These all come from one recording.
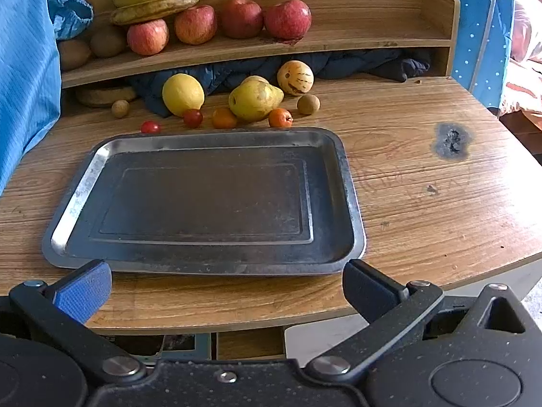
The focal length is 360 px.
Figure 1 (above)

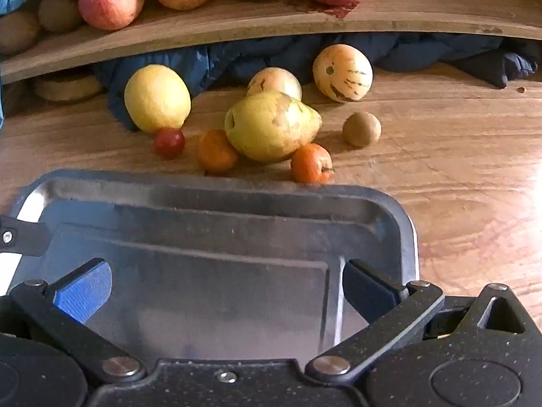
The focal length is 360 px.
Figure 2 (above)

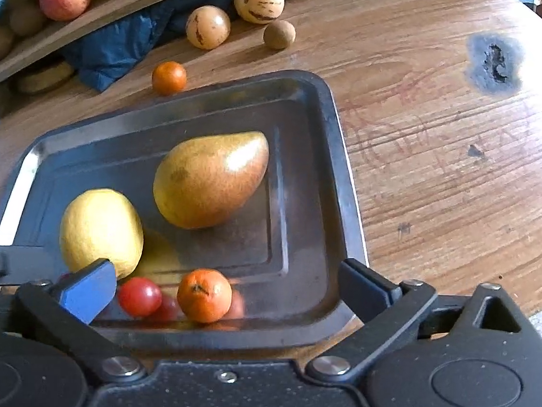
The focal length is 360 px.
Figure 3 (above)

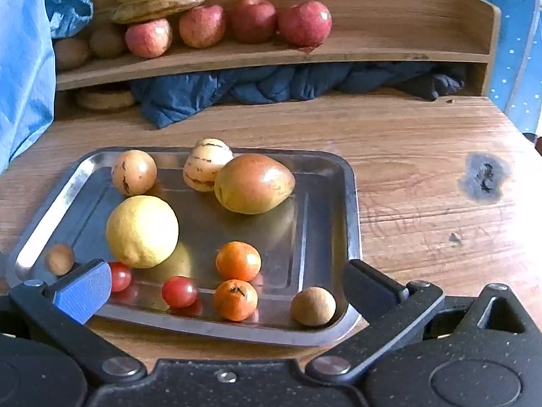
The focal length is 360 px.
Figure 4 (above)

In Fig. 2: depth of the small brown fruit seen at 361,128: 0.250m
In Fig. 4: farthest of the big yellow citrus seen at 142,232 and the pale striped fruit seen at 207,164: The pale striped fruit
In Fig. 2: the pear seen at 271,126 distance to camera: 0.228m
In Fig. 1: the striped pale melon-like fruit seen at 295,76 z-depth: 0.472m
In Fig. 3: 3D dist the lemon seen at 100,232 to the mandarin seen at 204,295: 0.071m
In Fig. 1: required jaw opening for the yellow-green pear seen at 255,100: 0.058m
